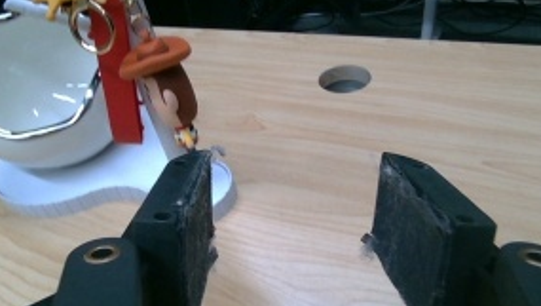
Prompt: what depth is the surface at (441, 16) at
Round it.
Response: 1.85m.

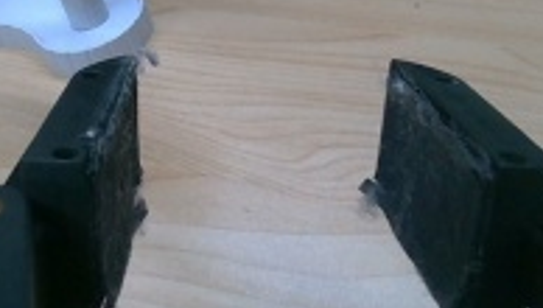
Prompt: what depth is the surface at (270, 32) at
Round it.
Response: 0.29m.

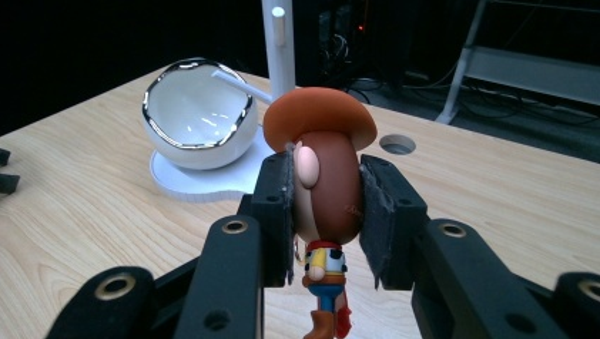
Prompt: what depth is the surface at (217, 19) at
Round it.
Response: 1.47m.

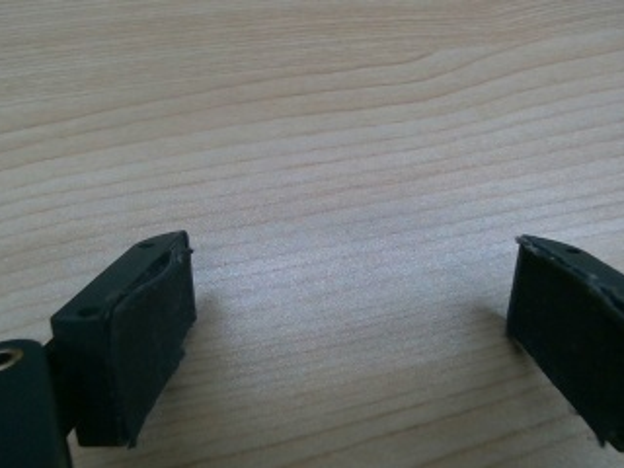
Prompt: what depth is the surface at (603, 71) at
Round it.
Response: 0.15m.

